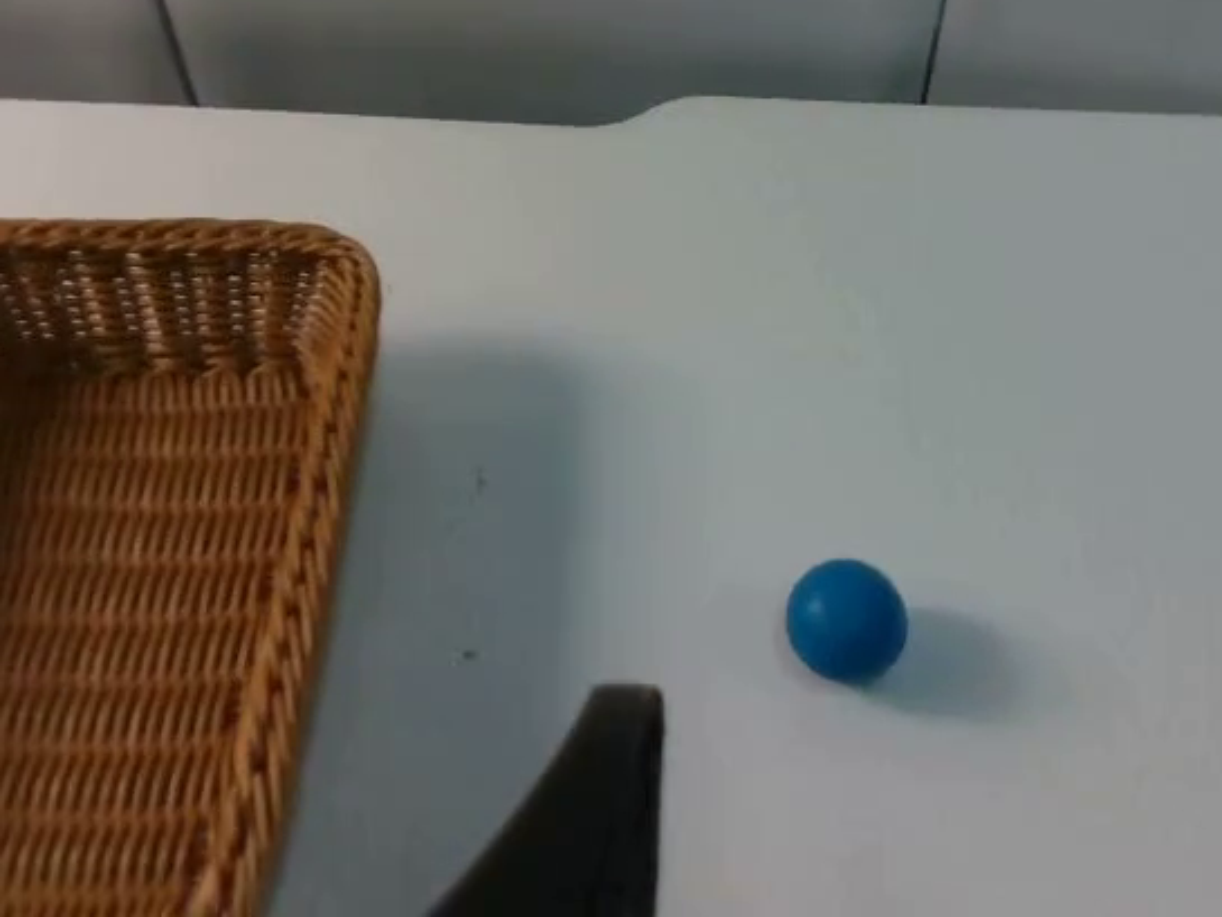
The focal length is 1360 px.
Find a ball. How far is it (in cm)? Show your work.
Position in the image: (846, 617)
Endpoints: (846, 559), (846, 684)
Size in the image = 684 - 559 = 125 px
Actual size ~ 4.3 cm
Depth = focal length * actual size / size in the image = 1360 * 4.3 / 125 = 46.8 cm
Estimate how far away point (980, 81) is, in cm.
75.6
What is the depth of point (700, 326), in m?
0.608
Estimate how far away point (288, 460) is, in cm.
53.6
